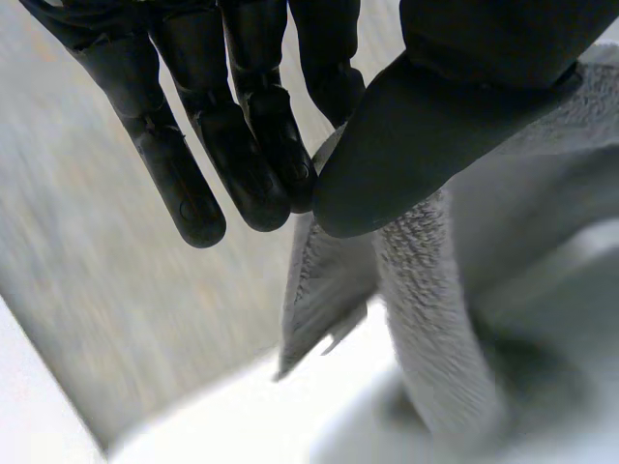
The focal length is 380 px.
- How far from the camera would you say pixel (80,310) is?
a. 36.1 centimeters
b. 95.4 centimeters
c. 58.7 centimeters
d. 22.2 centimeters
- c
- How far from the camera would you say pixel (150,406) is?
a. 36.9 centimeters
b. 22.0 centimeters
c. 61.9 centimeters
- c
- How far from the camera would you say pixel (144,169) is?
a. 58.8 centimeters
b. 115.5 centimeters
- a
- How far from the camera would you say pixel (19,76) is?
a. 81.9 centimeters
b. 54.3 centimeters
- b
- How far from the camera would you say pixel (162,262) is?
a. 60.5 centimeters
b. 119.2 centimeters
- a
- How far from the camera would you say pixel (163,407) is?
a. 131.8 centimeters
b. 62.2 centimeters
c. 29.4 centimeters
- b
